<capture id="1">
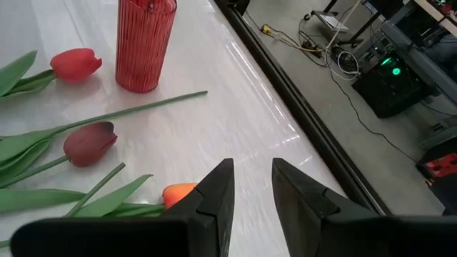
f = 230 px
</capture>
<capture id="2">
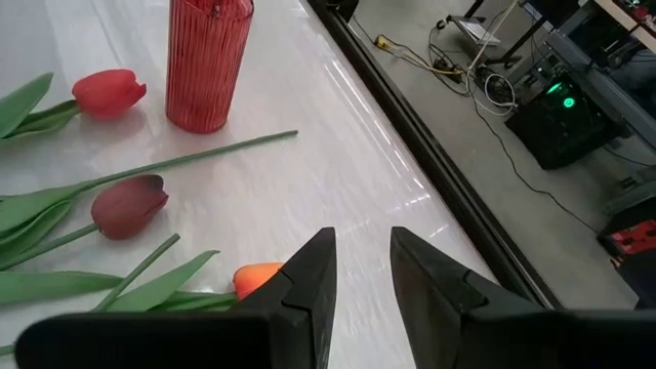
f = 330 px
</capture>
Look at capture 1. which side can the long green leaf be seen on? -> Left.
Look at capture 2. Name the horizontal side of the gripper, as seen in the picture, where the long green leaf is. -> Left.
